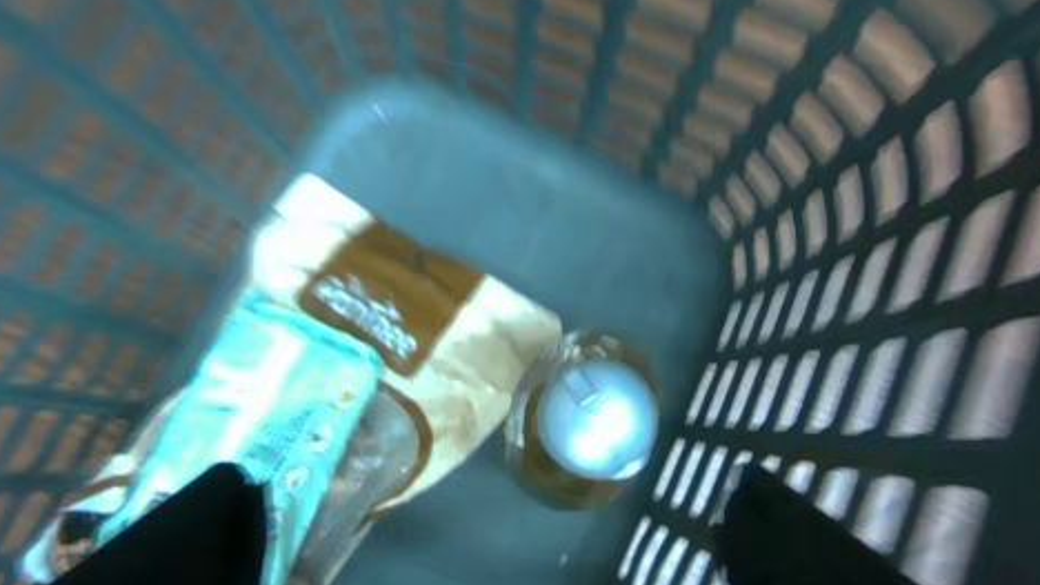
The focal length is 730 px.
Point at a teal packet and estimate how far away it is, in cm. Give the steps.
Pixel: (272, 405)
Edges: (174, 412), (322, 497)
Span in pixels = sqrt((322 - 174)^2 + (497 - 412)^2) = 171 px
Actual span ≈ 7.2 cm
Depth = focal length * actual span / span in pixels = 730 * 7.2 / 171 = 30.7 cm
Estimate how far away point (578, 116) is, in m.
0.338
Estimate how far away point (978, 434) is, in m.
0.142
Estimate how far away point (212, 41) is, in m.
0.279
